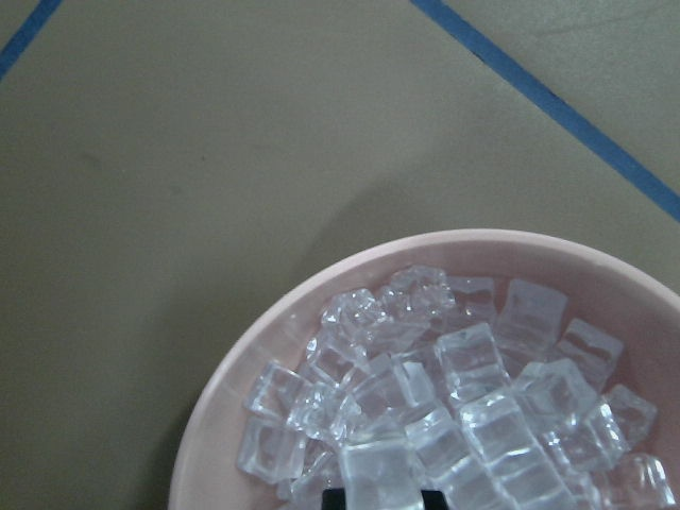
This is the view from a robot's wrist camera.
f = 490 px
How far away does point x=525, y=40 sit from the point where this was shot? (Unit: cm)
24.6 cm

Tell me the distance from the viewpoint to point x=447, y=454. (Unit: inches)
7.6 in

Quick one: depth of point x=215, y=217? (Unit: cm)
25.8 cm

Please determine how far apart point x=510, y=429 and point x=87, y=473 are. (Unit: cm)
22.1 cm

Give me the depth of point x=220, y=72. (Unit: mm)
255 mm

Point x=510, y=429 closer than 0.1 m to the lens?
No

